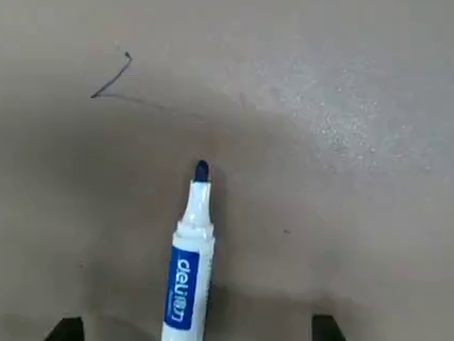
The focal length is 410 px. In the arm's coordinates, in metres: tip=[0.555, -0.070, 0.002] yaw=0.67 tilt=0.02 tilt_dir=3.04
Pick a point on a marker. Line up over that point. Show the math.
Marker: at (183, 283)
Where the gripper would land: (201, 321)
Error right in the picture ≈ -0.004 m
Error up in the picture ≈ 0.020 m
Picture right, in the arm's axes = (cos(yaw), sin(yaw)) = (cos(0.67), sin(0.67)) = (0.784, 0.621)
Picture up, in the arm's axes = (-sin(yaw), cos(yaw)) = (-0.621, 0.784)
Move = error right × picture right + error up × picture up = -0.004 × (0.784, 0.621) + 0.020 × (-0.621, 0.784) = (-0.016, 0.013) m
New position = tip + move = (0.555, -0.070) + (-0.016, 0.013) = (0.539, -0.057) m
Length of the move = √((-0.016)² + 0.013²) = 0.021 m
Already lined up (within 0.02 m)? 0.021 ≥ 0.02, so no
